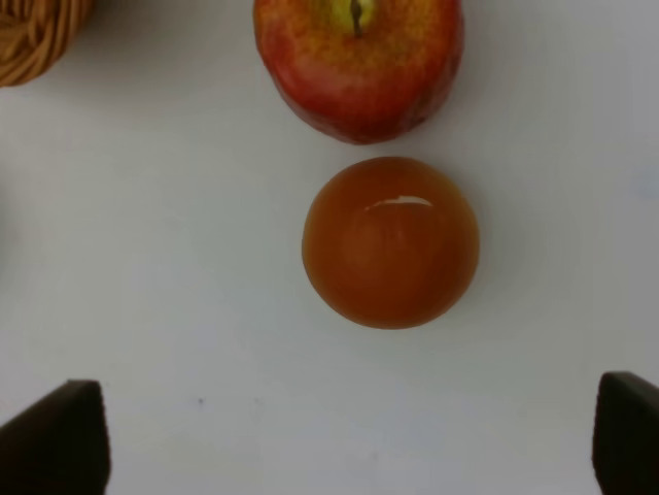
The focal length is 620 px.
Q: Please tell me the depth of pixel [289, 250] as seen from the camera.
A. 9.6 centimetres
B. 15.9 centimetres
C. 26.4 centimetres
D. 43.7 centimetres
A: C. 26.4 centimetres
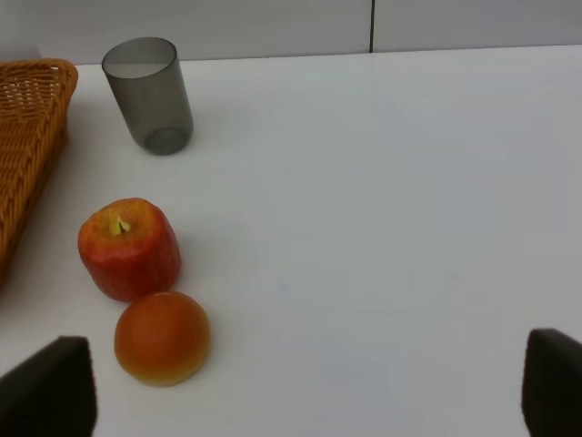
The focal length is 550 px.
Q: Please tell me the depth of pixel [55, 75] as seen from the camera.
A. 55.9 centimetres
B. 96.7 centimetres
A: A. 55.9 centimetres
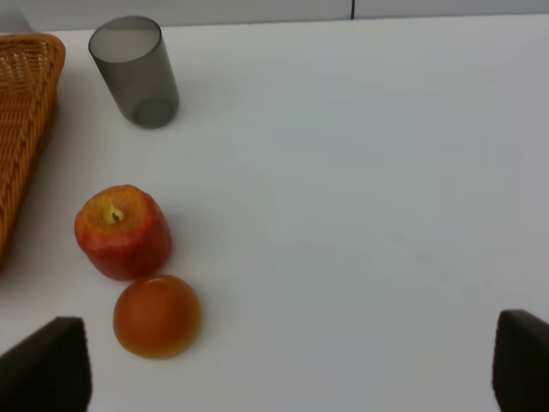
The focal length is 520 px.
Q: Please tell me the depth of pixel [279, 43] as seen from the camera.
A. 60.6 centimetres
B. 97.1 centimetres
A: A. 60.6 centimetres
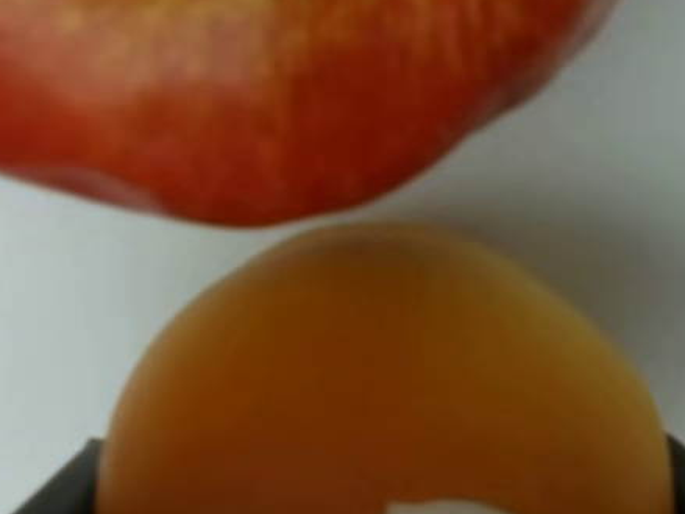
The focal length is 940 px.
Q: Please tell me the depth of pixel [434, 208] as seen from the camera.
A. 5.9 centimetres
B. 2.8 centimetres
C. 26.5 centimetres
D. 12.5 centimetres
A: D. 12.5 centimetres
